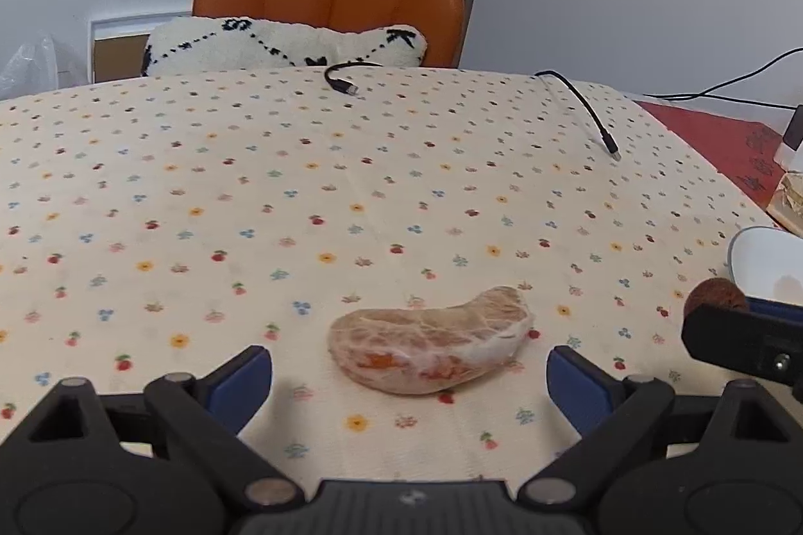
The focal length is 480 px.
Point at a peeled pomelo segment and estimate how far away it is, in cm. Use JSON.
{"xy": [431, 343], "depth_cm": 17.1}
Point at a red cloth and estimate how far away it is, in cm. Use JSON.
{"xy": [732, 141], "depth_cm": 54.1}
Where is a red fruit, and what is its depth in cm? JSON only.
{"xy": [716, 295], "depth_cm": 13.2}
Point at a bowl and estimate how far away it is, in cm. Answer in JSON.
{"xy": [764, 254], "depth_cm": 25.6}
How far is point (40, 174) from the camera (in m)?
0.24
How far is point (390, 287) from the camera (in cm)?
22.0
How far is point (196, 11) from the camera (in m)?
0.70
